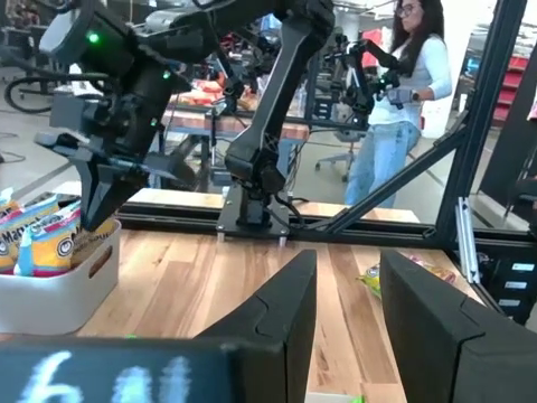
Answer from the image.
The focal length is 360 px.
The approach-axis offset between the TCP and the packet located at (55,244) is 22.8 cm.
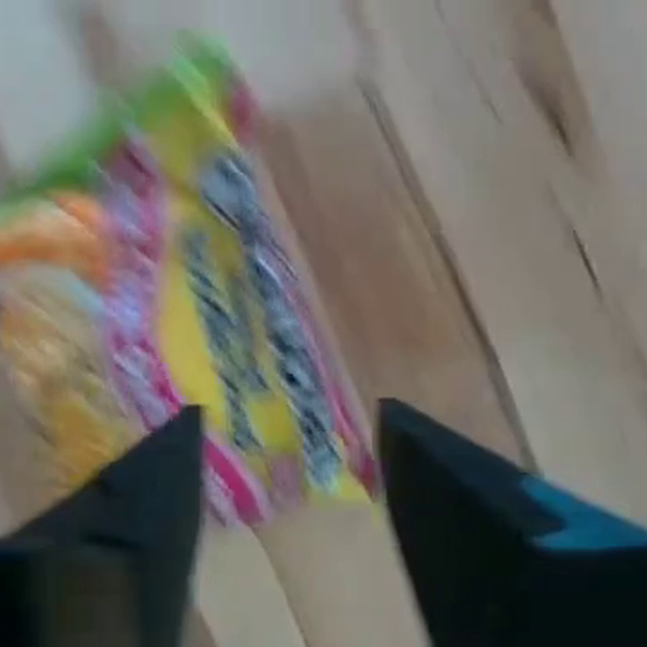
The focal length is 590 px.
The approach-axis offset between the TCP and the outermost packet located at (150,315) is 9.3 cm.
